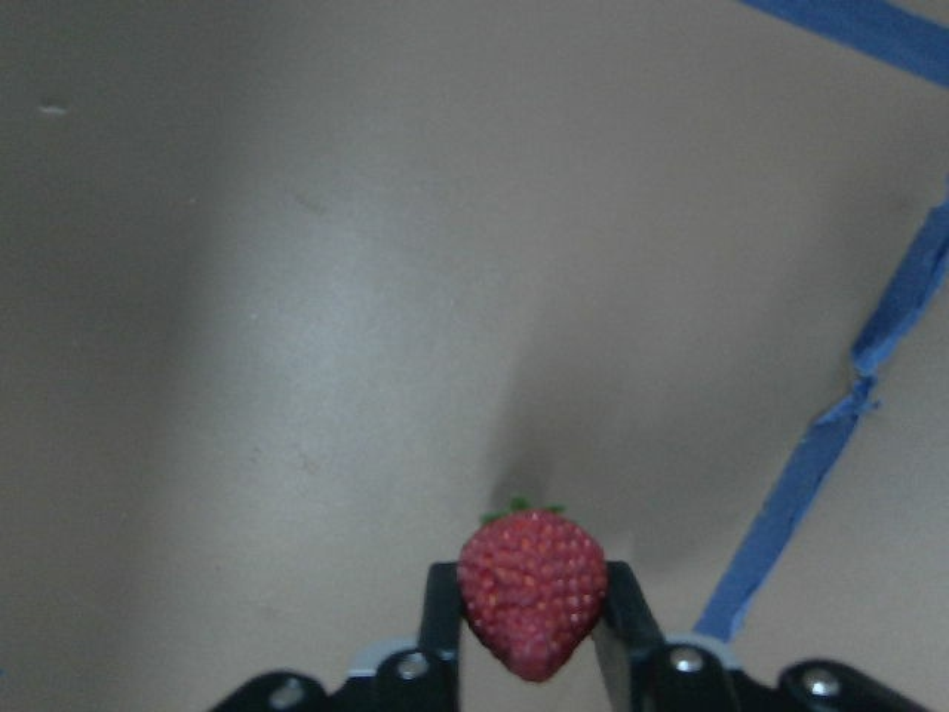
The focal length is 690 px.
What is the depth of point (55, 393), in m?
0.170
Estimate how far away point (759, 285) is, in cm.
14.8
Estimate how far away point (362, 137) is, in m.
0.147
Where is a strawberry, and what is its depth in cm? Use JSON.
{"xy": [531, 571], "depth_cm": 13.4}
